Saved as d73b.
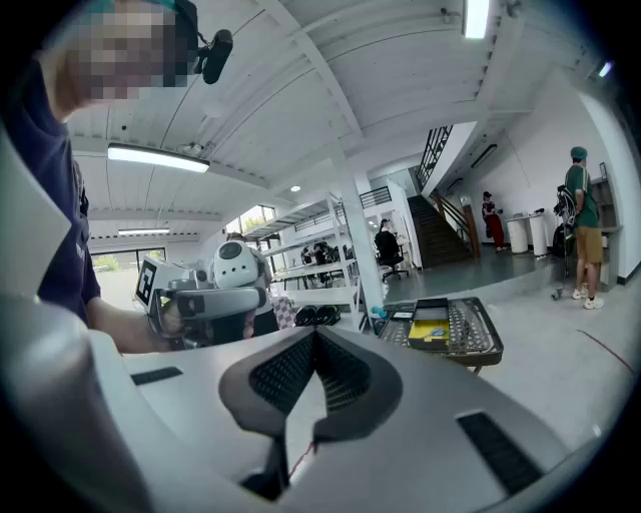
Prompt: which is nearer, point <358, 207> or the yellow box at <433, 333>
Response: The yellow box at <433, 333>

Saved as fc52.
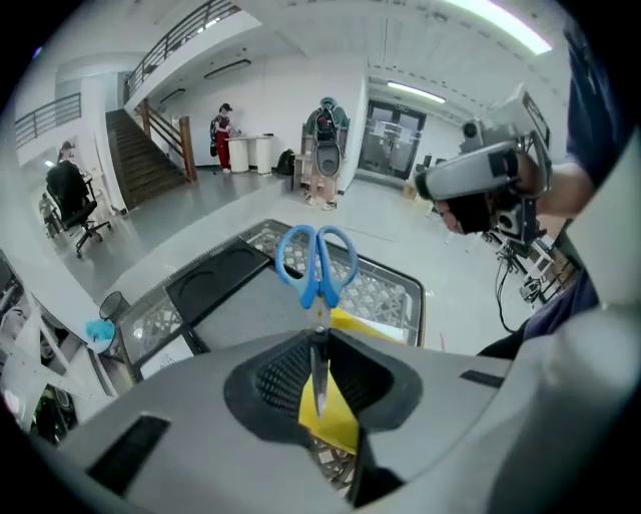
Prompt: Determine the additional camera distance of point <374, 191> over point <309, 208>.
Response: 124 cm

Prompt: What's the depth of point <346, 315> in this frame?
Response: 27 cm

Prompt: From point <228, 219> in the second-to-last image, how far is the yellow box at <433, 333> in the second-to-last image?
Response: 458 cm

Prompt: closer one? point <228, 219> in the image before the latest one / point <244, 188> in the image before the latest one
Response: Point <244, 188> in the image before the latest one

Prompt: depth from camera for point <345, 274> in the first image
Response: 174 cm

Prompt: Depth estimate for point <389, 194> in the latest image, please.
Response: 375 cm

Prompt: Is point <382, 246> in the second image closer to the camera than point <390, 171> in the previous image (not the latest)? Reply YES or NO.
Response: YES

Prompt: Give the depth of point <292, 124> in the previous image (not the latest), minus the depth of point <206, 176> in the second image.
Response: -90 cm

